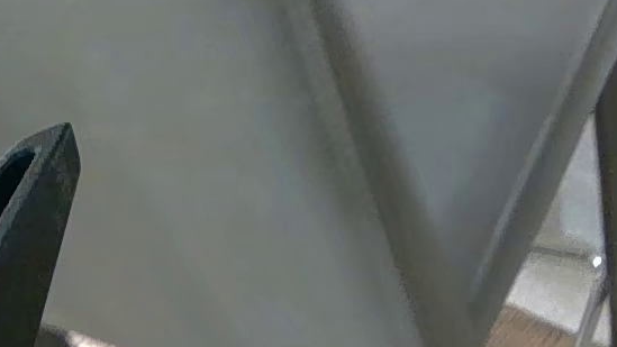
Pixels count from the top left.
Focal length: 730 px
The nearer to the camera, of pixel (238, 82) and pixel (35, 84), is pixel (238, 82).
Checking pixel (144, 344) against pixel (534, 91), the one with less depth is pixel (144, 344).
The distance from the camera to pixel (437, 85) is 389 mm.
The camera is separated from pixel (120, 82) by 180 mm.
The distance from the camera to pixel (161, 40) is 162 mm.
